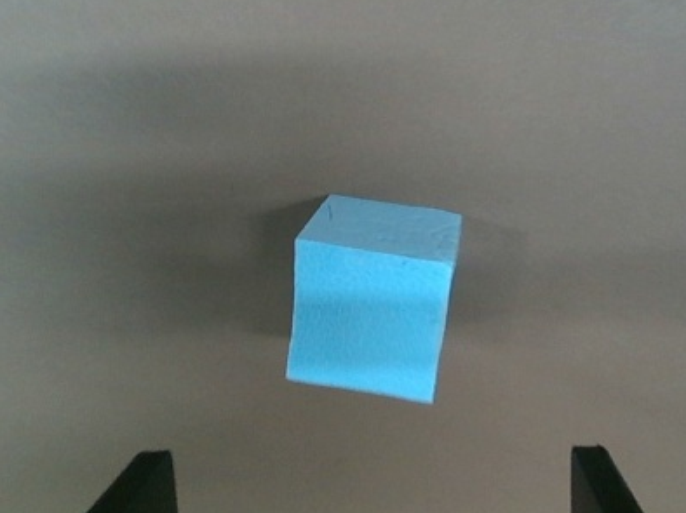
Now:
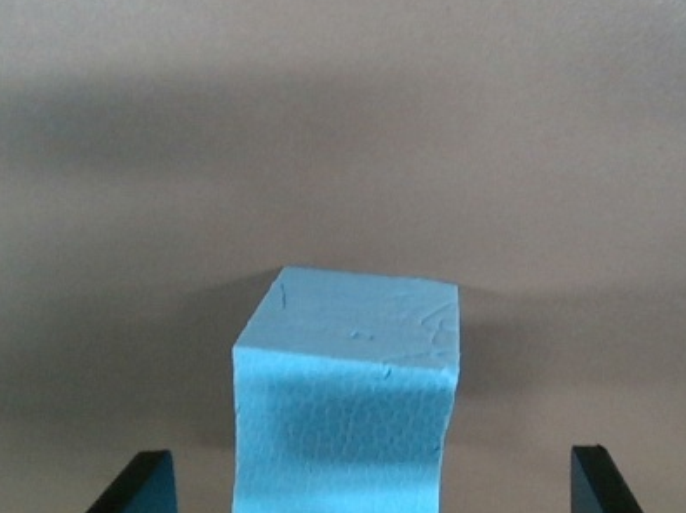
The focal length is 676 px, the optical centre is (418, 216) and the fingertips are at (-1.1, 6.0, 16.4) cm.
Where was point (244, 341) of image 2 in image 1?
[303, 236]
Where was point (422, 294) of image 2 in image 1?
[433, 218]
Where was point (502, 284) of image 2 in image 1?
[497, 217]
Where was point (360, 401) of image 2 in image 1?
[384, 281]
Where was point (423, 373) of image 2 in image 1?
[429, 263]
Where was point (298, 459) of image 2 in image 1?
[336, 323]
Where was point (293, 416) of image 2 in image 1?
[335, 290]
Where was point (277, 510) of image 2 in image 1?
[319, 362]
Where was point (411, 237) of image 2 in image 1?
[427, 176]
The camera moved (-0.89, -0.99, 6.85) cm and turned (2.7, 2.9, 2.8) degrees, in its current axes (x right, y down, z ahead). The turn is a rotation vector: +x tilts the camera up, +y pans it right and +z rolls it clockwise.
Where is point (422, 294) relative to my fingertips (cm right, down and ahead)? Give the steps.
Same point in image 1: (433, 218)
Lens distortion: small
Corrected for the turn = (433, 218) rotated by (-2.7, -2.9, -2.8) degrees = (400, 250)
Parallax in y = 250 - 294 = -44 px
Pixels from centre = 250 - 216 = 34 px
Depth = (focal length * move down - pixels from centre * move ahead) / parallax = (676 * (-0.99) - 34 * 6.85) / (-44) = (-669.24 - 232.9) / (-44) = -902.14 / (-44) = 20.5 cm
Right of the camera = (x - centre x) * depth / focal length = (422 - 418) * 20.5 / 676 = 0.1 cm
Down from the camera = (y - centre y) * depth / focal length = (294 - 216) * 20.5 / 676 = 2.4 cm
From the fingertips = (right, down, depth) - fingertips = (0.1, 2.4, 20.5) - (-1.1, 6.0, 16.4) = (1.2, -3.6, 4.1) cm
Between the fingers? no
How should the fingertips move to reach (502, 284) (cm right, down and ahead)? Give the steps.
Same point in image 1: (497, 217)
Lens distortion: small
Corrected for the turn = (497, 217) rotated by (-2.7, -2.9, -2.8) degrees = (463, 246)
Parallax in x = 463 - 502 = -39 px
Pixels from centre = 463 - 418 = 45 px
Depth = (focal length * move right - pixels from centre * move ahead) / parallax = (676 * (-0.89) - 45 * 6.85) / (-39) = (-601.64 - 308.25) / (-39) = -909.89 / (-39) = 23.3 cm
Right of the camera = (x - centre x) * depth / focal length = (502 - 418) * 23.3 / 676 = 2.9 cm
Down from the camera = (y - centre y) * depth / focal length = (284 - 216) * 23.3 / 676 = 2.3 cm
From the fingertips = (right, down, depth) - fingertips = (2.9, 2.3, 23.3) - (-1.1, 6.0, 16.4) = (4.0, -3.7, 6.9) cm
Between the fingers? no
